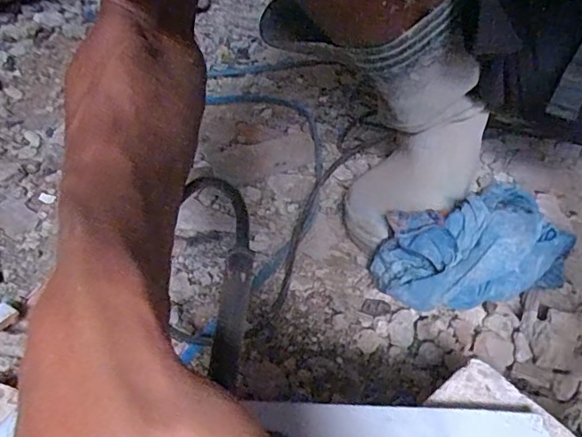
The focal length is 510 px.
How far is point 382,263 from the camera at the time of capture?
0.434 meters

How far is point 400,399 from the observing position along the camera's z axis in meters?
0.380

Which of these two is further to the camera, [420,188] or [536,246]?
[420,188]

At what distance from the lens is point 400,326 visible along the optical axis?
41.8cm

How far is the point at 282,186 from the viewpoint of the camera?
1.878 feet

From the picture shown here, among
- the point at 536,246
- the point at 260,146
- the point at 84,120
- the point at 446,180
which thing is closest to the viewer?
the point at 84,120

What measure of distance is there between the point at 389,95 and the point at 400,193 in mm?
108

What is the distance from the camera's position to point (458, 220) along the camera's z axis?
1.377 ft

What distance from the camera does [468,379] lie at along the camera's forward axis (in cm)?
29.4

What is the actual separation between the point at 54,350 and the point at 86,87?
174 mm

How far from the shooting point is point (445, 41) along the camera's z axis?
371mm

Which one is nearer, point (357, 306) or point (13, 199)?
point (357, 306)

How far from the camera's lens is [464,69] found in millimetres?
418

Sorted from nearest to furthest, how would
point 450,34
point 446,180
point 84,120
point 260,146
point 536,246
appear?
point 84,120 < point 450,34 < point 536,246 < point 446,180 < point 260,146

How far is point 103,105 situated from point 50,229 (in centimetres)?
28.8

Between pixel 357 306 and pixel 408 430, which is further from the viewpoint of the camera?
pixel 357 306

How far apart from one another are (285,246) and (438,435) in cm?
26.1

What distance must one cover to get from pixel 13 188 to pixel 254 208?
0.826 feet

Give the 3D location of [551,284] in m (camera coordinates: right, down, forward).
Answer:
(0.237, 0.060, 0.464)

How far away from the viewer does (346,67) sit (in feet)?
2.773

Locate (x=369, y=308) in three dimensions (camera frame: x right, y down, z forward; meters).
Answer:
(0.067, 0.076, 0.436)

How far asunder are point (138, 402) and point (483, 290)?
340 mm

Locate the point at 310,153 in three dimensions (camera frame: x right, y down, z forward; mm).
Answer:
(23, -78, 612)
